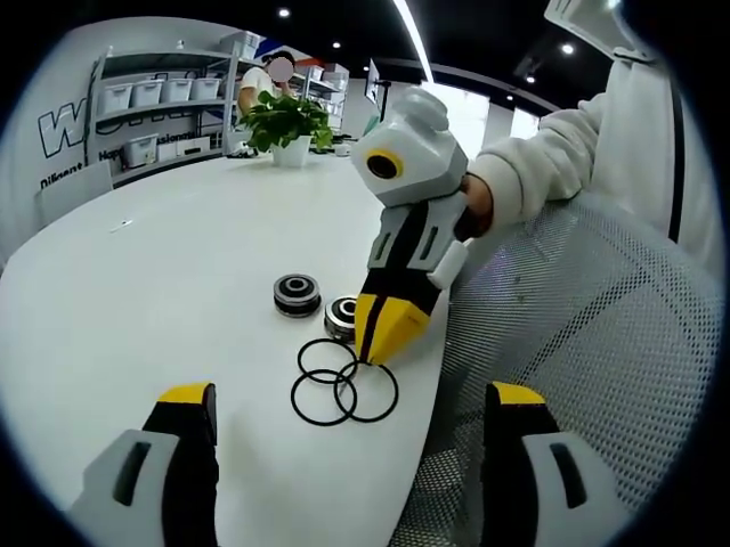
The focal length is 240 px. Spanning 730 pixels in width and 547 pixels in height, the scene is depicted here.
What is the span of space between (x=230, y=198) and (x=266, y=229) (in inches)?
7.91

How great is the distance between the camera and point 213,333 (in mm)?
171

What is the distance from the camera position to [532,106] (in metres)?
3.253

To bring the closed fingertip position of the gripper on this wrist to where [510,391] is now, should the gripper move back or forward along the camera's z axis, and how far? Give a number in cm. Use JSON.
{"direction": "back", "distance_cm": 3.2}

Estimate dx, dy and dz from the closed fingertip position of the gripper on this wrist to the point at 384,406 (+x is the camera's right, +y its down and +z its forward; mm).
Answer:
(13, 29, 32)

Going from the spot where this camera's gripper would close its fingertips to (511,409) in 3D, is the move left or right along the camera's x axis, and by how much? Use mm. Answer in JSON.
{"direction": "right", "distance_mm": 55}

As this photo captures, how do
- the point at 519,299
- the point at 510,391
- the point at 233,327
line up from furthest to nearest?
1. the point at 519,299
2. the point at 233,327
3. the point at 510,391

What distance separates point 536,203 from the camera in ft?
0.652

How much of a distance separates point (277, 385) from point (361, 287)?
0.138 m

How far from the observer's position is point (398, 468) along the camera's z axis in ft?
0.358

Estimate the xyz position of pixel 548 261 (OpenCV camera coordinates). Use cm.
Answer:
(19.3, -1.7, 19.2)

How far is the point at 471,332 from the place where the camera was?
0.243 m

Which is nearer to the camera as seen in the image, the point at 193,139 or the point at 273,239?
the point at 273,239

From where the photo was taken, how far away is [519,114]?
3506 mm

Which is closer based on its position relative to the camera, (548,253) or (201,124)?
(548,253)

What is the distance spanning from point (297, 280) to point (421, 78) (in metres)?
5.907

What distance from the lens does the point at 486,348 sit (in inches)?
8.27

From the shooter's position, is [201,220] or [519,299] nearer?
[519,299]

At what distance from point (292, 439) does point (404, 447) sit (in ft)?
0.227

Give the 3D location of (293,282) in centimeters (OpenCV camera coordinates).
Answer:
(-6.0, 0.4, 21.3)

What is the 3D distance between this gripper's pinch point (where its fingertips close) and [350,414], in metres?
0.040

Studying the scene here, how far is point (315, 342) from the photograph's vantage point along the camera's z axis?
0.607 ft

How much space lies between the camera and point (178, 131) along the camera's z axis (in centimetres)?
173.1

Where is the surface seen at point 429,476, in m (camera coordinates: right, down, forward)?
(0.048, 0.139, 0.120)

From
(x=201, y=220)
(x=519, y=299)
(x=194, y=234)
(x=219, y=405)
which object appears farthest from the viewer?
(x=201, y=220)

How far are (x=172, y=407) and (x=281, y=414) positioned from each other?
8.1 cm

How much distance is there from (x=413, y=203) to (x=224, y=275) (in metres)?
0.207
